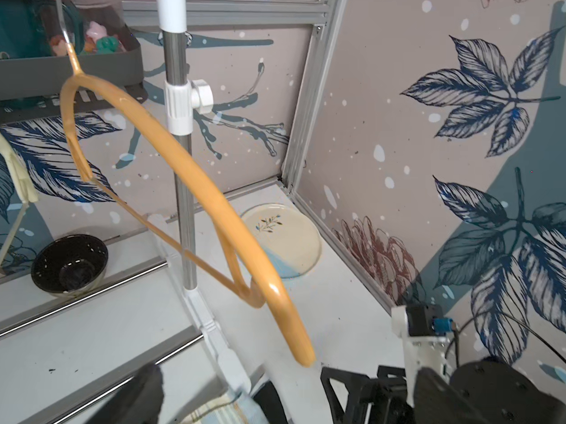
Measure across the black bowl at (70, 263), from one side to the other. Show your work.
Physical size ≈ 10.1 cm
Edge pixels: (69, 235), (69, 292)
Size in pixels = 292 - 235 = 57 px
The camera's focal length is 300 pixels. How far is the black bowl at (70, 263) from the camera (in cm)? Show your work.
Distance = focal length × physical size / size in pixels = 300 × 10.1 / 57 = 53.2 cm
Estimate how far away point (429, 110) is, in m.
0.521
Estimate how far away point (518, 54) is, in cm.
40.3
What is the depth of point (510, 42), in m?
0.406
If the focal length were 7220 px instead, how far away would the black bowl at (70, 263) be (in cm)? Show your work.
Distance = focal length × physical size / size in pixels = 7220 × 10.1 / 57 = 1279.3 cm
